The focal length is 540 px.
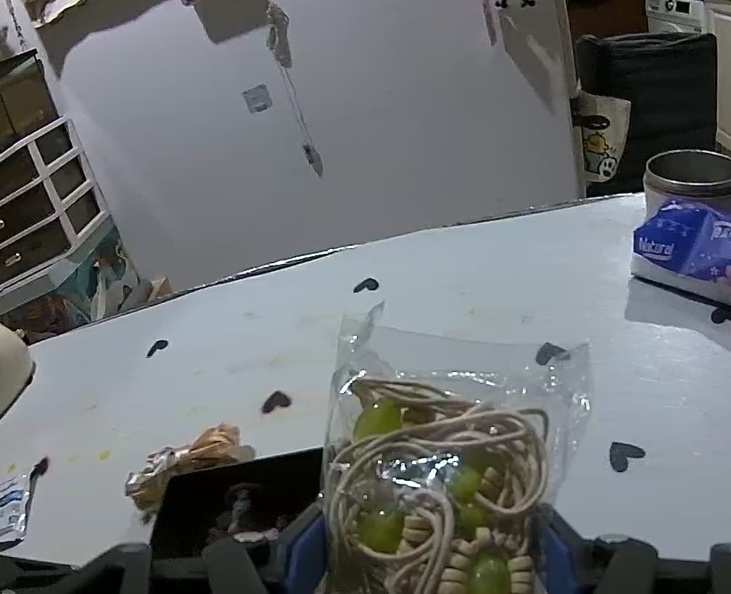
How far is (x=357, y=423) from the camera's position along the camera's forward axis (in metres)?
0.15

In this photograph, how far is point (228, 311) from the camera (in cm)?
61.7

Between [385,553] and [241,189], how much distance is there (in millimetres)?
1218

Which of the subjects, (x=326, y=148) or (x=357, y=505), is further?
(x=326, y=148)

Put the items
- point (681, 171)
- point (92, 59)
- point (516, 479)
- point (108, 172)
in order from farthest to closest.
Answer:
1. point (108, 172)
2. point (92, 59)
3. point (681, 171)
4. point (516, 479)

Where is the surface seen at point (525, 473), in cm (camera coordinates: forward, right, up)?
(13.0, 4.1, -4.6)

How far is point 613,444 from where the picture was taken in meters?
0.32

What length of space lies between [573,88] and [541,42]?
14.3cm

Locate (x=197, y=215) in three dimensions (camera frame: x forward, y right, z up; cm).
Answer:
(129.4, -41.9, 21.2)

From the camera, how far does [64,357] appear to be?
26.60 inches

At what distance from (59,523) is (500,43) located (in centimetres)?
112.2

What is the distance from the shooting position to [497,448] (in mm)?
134

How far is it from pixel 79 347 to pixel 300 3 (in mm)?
798

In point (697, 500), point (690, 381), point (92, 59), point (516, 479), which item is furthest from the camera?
point (92, 59)

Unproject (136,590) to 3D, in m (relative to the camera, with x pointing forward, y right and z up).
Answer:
(0.069, -0.037, -0.043)

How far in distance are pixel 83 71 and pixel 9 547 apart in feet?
3.56

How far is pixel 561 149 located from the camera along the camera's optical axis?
45.73 inches

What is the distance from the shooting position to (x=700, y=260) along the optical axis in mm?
386

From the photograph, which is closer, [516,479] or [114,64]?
[516,479]

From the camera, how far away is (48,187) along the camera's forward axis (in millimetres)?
1032

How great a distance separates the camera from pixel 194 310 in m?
0.65

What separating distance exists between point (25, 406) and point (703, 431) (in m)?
0.75

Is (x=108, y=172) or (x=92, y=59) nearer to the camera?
(x=92, y=59)
